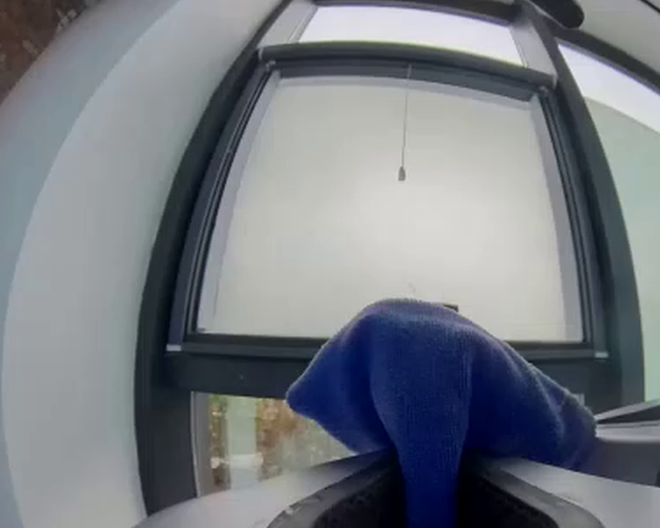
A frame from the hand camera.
Seen from the camera, the cloth near (443, 409) lies at a depth of 7.1 centimeters.
Looking at point (209, 490) and point (594, 363), what sits nearer the lens is point (594, 363).
Looking at point (257, 158) and point (265, 385), the camera sits closer to point (265, 385).
Point (209, 490) and the cloth near (443, 409) sit about 68.2 centimeters from each other.
The estimated depth of point (315, 81) from the camera is 74.6 centimeters.
Looking through the camera, point (304, 351) is about 41.7 centimeters away.
